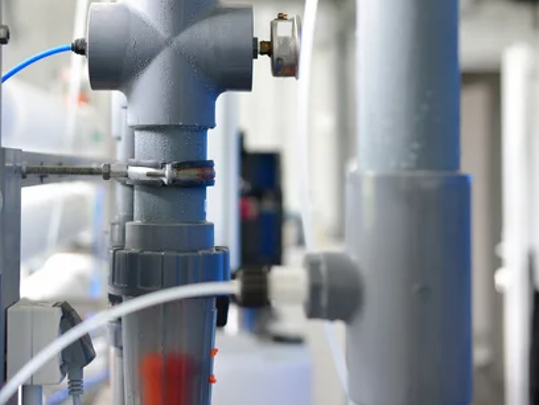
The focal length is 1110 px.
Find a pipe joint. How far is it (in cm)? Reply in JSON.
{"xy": [171, 61], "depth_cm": 103.5}
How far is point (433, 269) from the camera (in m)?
0.853
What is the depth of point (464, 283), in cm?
86.8
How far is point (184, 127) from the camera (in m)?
1.040
